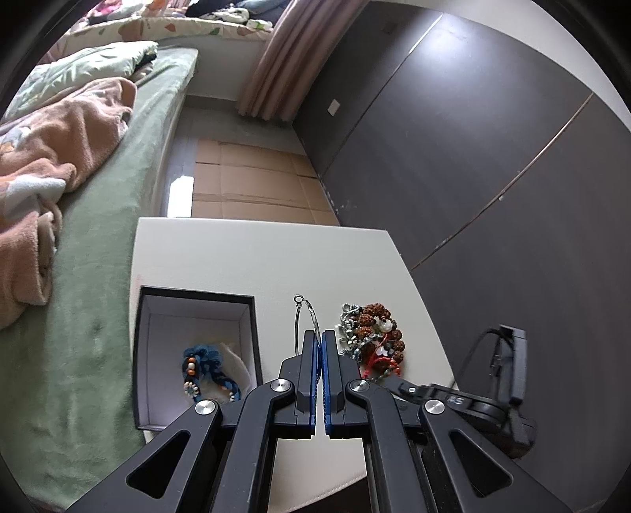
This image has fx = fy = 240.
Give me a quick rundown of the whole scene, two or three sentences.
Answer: A two-fingered gripper reaches over a white table in a bedroom, with an open box and some beaded jewellery on the table. A bed with a green cover and a pinkish blanket is on the left, and a dark panelled wall is on the right. Flattened cardboard lies on the floor beyond the table, near a curtain.
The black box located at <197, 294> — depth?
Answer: 0.195 m
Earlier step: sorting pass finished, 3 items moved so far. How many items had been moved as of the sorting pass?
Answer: 3 items
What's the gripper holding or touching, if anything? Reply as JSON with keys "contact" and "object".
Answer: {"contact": true, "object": "thin silver hoop"}
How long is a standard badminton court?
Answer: A standard badminton court is 13.4 metres long.
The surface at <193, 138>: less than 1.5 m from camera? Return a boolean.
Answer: True
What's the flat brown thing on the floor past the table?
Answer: a sheet of cardboard
